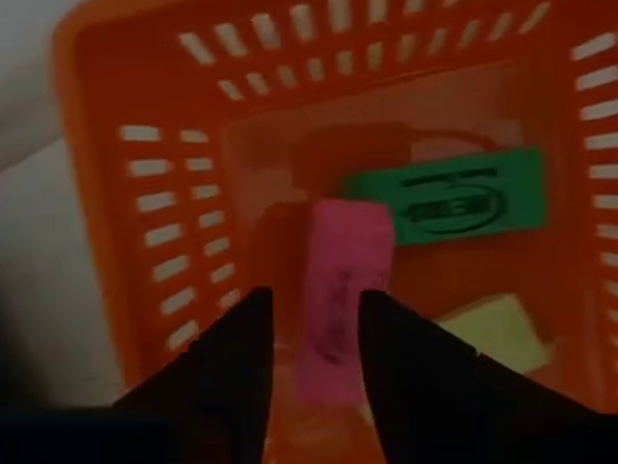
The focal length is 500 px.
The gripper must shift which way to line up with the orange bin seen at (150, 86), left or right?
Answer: left
